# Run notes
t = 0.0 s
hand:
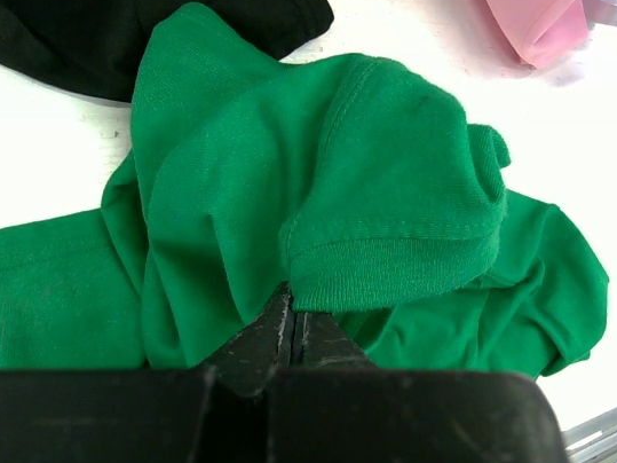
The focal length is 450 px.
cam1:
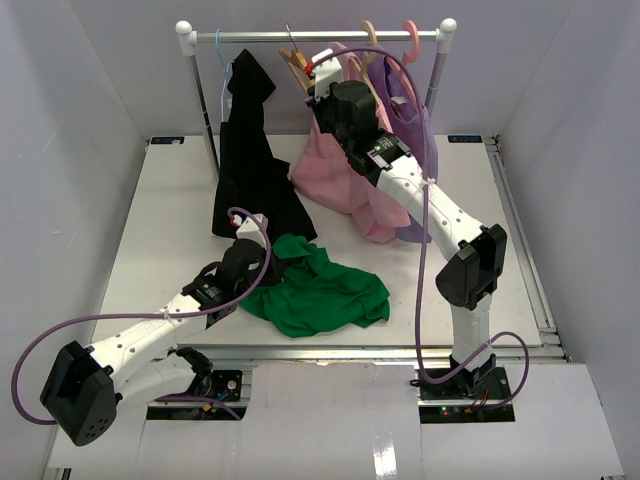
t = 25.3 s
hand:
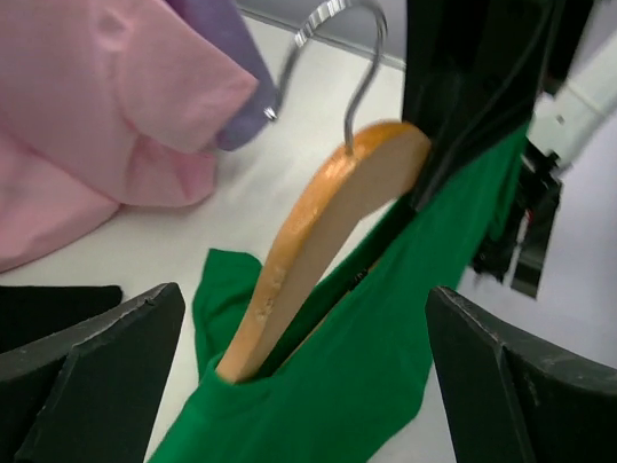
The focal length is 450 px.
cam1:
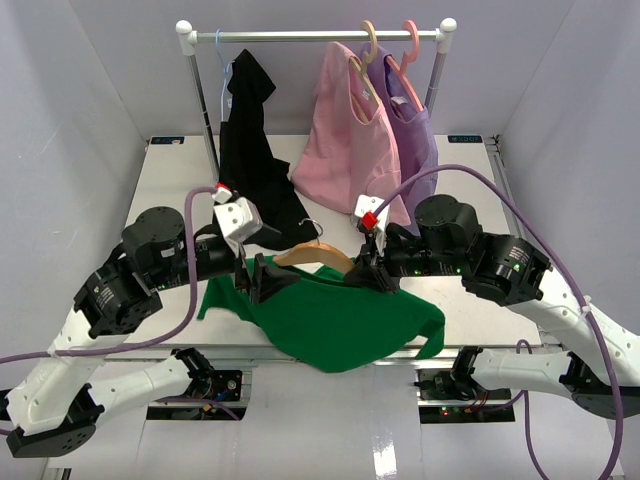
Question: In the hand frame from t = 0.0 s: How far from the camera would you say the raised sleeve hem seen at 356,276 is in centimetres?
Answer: About 11.4 cm from the camera.

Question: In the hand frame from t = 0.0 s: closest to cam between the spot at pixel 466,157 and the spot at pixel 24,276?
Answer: The spot at pixel 466,157, by the look of it.

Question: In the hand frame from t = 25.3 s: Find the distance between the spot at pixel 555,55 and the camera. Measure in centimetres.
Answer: It's 20.8 cm away.

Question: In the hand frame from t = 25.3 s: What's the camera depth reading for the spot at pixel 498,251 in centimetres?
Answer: It's roughly 58.7 cm from the lens.

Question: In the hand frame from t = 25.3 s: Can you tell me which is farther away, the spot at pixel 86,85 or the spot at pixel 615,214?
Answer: The spot at pixel 615,214 is farther.

